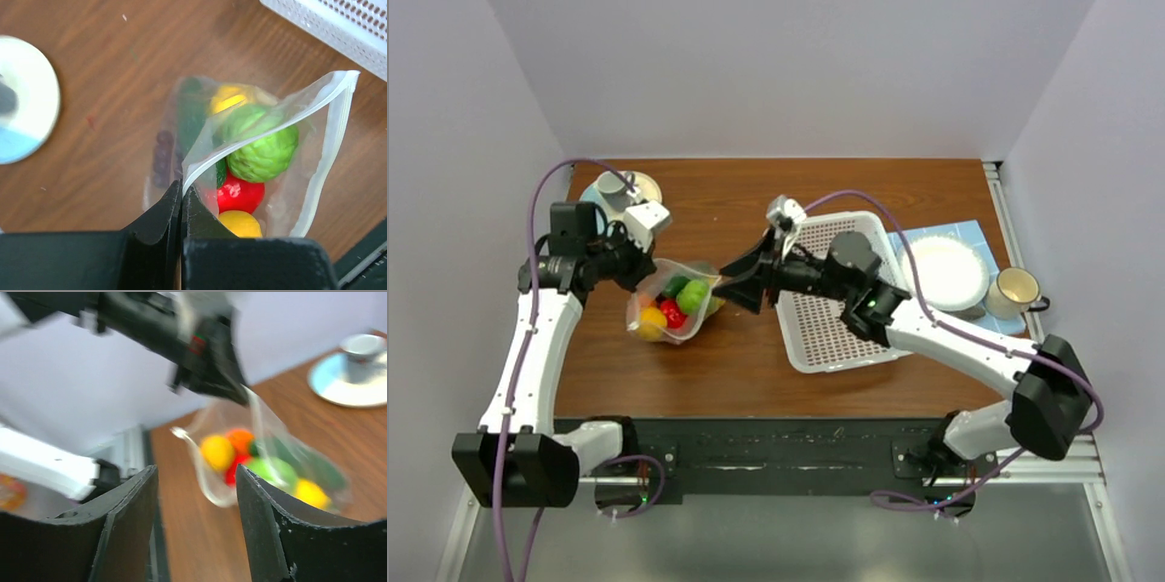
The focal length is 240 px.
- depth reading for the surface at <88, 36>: 39 centimetres.
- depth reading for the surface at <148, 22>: 38 centimetres.
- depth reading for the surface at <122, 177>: 37 centimetres.
